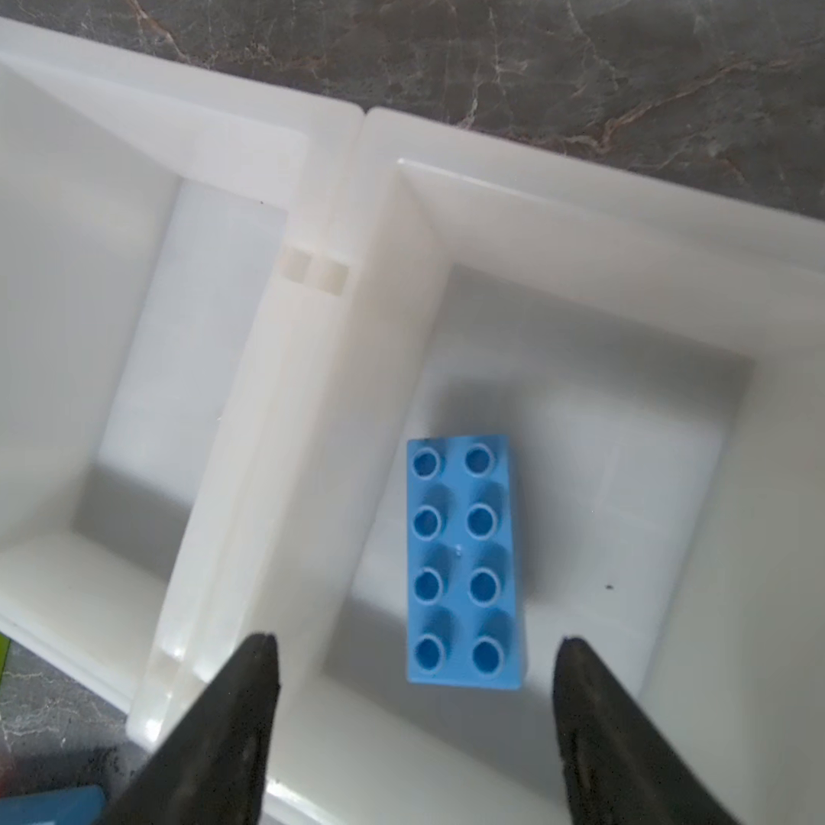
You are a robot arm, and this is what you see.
Input: What left-right shift would put the TCP in line with the blue lego at pixel [464, 564]?
Output: right: 1.5 cm
Input: Please estimate how far the blue lego at pixel [464, 564] lies ahead of the gripper tips along its pointing axis.
Output: roughly 4.9 cm
